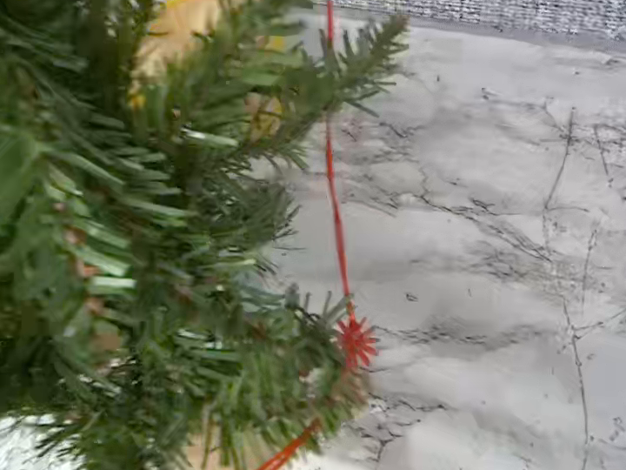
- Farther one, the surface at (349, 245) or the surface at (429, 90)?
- the surface at (429, 90)
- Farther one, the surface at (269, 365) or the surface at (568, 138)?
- the surface at (568, 138)
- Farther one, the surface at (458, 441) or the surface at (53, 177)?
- the surface at (458, 441)
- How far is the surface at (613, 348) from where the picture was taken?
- 0.368 metres
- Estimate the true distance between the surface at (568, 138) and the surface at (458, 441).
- 0.256 metres
